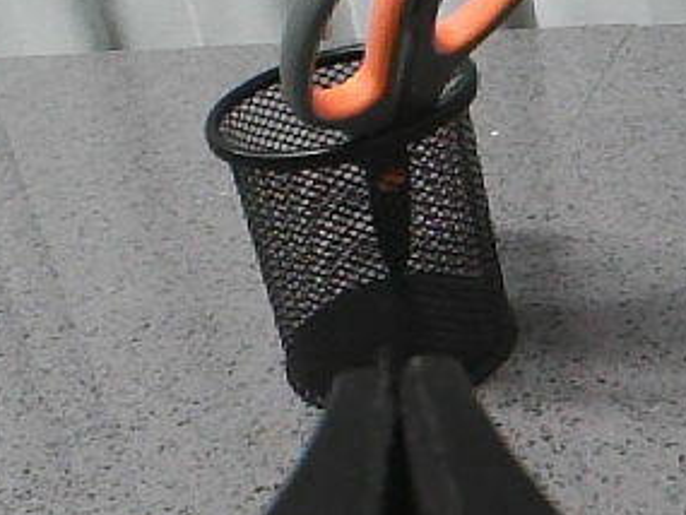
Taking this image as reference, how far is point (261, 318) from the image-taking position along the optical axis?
17.86 inches

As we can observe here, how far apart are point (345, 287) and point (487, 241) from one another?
0.166 ft

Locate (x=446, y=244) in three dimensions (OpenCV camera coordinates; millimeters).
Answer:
(32, -4, 369)

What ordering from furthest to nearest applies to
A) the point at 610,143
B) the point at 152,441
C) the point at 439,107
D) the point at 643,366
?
the point at 610,143 → the point at 152,441 → the point at 643,366 → the point at 439,107

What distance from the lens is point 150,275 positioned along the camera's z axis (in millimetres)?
506

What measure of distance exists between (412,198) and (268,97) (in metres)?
0.080

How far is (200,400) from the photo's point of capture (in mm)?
417

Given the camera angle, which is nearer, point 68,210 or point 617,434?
point 617,434

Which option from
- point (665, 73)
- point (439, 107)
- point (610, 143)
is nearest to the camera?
point (439, 107)

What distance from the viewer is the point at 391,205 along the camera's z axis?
1.155 feet

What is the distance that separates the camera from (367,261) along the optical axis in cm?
36.3

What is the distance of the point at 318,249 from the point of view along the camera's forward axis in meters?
0.360

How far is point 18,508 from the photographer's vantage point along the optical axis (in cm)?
38.8

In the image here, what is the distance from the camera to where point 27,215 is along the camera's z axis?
59.4cm

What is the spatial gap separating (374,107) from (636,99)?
0.260 m

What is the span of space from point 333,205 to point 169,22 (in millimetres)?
490

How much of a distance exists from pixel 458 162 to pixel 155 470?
5.44 inches

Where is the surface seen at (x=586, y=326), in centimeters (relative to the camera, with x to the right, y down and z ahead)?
(8.3, 2.3, 40.1)

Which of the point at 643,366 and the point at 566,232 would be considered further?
the point at 566,232

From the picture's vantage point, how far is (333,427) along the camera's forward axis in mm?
99

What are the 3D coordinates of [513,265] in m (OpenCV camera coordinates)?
(0.065, 0.003, 0.445)

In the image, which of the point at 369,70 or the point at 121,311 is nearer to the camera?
the point at 369,70

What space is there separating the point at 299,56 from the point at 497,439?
0.688 ft
